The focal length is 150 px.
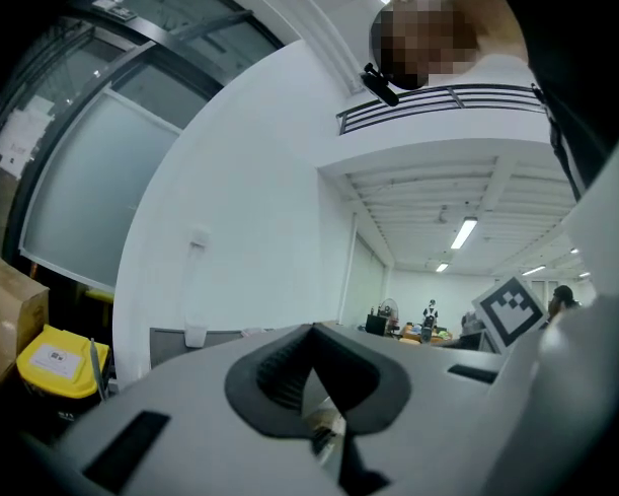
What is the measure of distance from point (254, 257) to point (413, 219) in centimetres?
272.4

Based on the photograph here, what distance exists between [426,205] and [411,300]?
4307mm

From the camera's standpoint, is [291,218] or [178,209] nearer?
[178,209]

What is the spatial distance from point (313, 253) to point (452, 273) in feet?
19.058

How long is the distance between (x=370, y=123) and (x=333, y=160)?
79.0 cm

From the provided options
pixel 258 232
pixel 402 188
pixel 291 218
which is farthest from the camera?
pixel 402 188

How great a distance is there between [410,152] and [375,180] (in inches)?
31.03

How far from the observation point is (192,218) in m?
0.725

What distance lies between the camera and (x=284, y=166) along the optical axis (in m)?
1.219

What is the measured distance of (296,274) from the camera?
1.393 meters

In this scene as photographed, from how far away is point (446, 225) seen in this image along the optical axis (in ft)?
7.321

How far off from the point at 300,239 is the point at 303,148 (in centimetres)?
93.2

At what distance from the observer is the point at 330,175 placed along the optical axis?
5.378ft

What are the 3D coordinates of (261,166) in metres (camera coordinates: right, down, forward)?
(-0.357, -0.610, 1.048)

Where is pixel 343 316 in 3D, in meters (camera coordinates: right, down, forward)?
(0.628, 1.259, 2.611)

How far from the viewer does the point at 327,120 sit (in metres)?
1.729

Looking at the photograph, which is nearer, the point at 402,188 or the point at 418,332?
the point at 402,188

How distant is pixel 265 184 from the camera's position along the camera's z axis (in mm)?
1093

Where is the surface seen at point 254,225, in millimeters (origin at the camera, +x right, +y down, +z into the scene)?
(-386, -158, 1042)

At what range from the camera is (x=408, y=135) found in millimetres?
993

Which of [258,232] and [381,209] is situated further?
[381,209]

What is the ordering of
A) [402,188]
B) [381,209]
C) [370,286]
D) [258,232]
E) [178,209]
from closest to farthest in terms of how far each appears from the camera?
[178,209], [258,232], [402,188], [381,209], [370,286]

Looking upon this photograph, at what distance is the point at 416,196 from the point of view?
1.850 metres
